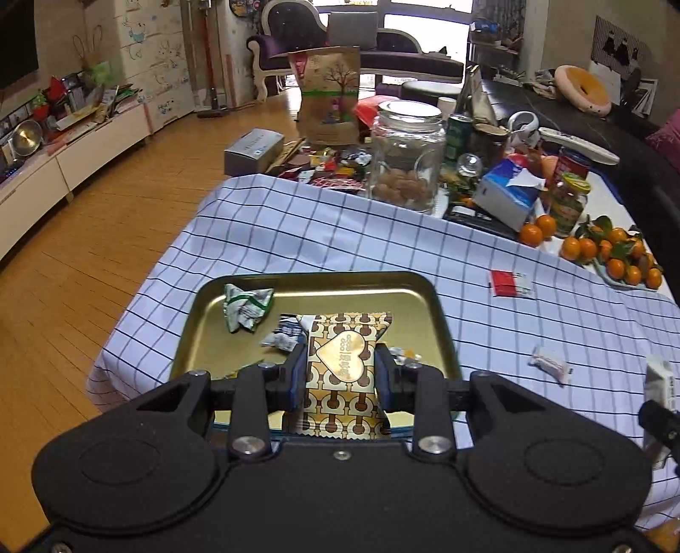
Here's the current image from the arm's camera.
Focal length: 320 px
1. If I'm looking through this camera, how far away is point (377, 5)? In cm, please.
194.3 cm
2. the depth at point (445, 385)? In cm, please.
8.5 cm
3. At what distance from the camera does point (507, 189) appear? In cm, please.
45.9 cm
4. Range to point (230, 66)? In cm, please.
187.3 cm
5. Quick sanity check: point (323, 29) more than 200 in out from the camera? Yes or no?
No
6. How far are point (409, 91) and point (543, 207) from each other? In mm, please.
1112 mm
